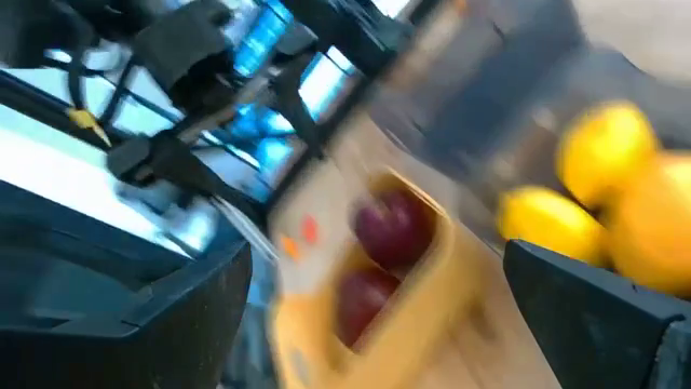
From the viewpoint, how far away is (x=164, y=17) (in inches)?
9.15

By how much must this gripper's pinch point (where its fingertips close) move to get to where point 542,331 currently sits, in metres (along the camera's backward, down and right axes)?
(0.019, 0.016, 0.038)

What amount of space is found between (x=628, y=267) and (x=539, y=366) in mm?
95

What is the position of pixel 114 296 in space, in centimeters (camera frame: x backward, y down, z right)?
(-171.2, 49.1, -117.2)

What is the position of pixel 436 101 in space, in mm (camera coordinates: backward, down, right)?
(-443, -121, 106)

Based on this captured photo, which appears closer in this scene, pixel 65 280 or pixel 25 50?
pixel 25 50

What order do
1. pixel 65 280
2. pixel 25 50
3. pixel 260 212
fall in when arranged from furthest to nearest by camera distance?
pixel 65 280 → pixel 260 212 → pixel 25 50

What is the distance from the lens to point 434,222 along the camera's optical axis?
1.015ft

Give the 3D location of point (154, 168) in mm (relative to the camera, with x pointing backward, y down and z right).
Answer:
(-259, -21, -147)

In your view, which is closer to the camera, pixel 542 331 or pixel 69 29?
pixel 542 331

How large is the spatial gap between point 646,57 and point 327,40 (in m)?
0.418

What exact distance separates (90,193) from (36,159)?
19.90 inches

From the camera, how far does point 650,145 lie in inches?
8.38

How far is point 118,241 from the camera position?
217.8 centimetres

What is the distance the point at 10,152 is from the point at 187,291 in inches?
155.05

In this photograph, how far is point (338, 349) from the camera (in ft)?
1.254

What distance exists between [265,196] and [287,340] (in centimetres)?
42.8

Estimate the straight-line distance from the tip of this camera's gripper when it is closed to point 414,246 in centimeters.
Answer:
20.4

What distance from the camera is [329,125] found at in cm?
64.3

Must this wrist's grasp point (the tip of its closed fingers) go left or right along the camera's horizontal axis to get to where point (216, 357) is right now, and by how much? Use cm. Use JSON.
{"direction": "left", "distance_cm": 4.4}

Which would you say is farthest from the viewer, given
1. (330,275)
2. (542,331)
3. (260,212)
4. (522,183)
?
(260,212)

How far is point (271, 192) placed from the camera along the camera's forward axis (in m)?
0.727

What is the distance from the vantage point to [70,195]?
288.0cm

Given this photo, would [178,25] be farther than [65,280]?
No

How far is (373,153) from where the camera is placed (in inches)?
20.91

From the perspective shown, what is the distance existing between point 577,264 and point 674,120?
9.49 inches

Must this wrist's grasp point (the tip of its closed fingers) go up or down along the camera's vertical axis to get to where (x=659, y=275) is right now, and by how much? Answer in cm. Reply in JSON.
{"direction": "down", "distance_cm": 2.1}
